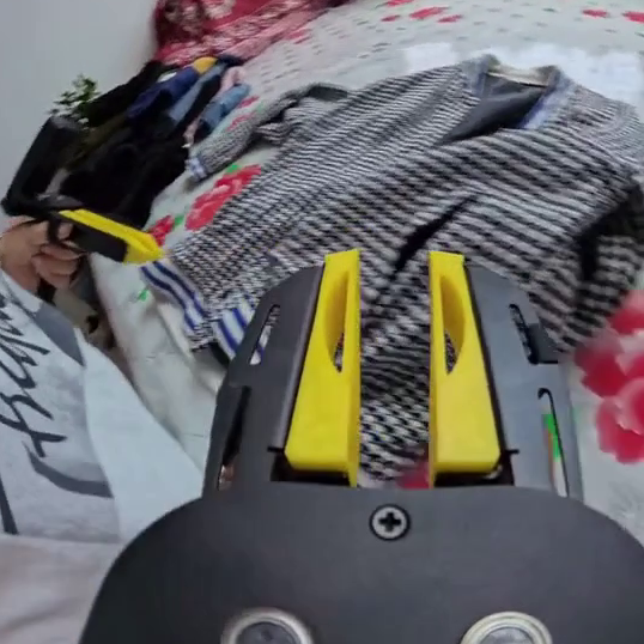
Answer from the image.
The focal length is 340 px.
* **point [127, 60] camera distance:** 1270 mm
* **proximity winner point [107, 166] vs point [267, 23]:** point [107, 166]
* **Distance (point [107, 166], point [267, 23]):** 1145 mm
